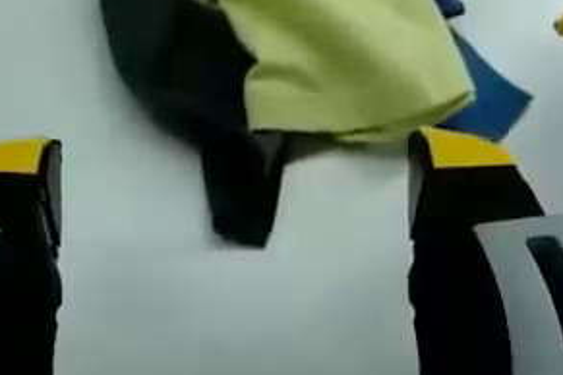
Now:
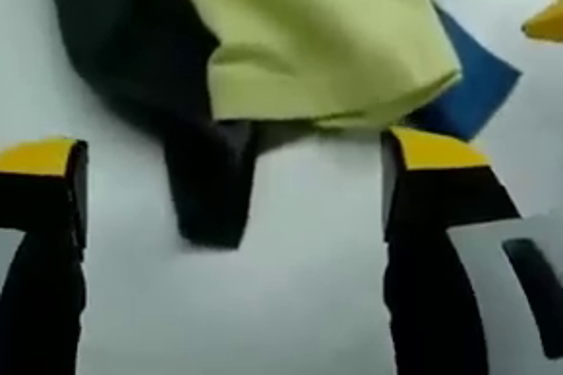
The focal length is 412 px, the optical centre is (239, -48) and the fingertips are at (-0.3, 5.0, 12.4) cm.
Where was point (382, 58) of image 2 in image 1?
[401, 79]
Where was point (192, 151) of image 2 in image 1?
[228, 158]
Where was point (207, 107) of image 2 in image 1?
[244, 118]
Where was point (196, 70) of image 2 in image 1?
[234, 85]
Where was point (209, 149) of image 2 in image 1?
[246, 155]
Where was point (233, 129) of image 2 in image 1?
[266, 137]
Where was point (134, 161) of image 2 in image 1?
[174, 167]
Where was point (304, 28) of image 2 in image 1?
[331, 50]
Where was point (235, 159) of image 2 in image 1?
[266, 165]
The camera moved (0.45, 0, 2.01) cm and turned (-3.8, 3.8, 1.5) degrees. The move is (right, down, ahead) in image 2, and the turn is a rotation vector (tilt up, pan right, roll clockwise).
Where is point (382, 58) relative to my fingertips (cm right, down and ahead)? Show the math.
Same point in image 1: (401, 79)
Lens distortion: too large to triangulate
Estimated depth ≈ 16.9 cm
Right of the camera ≈ 6.3 cm
Down from the camera ≈ 4.7 cm
Offset = (right, down, depth) - fingertips = (6.3, 4.7, 16.9) - (-0.3, 5.0, 12.4) = (6.6, -0.3, 4.5) cm
Between the fingers? no
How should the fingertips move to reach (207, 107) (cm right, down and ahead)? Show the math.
Same point in image 1: (244, 118)
Lens distortion: too large to triangulate
Estimated depth ≈ 15.7 cm
Right of the camera ≈ -1.3 cm
Down from the camera ≈ 6.2 cm
Offset = (right, down, depth) - fingertips = (-1.3, 6.2, 15.7) - (-0.3, 5.0, 12.4) = (-1.0, 1.2, 3.3) cm
Between the fingers? no
